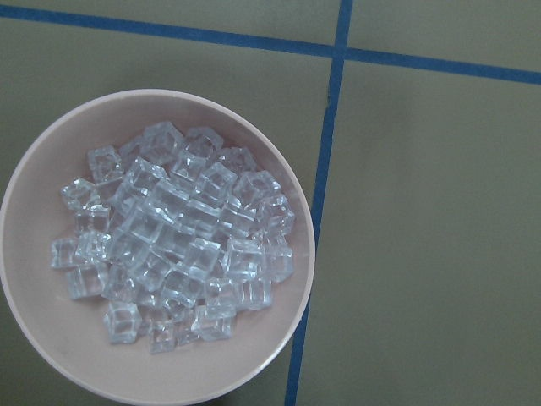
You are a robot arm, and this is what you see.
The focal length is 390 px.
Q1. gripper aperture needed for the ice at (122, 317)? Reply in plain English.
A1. It measures about 2.8 cm.

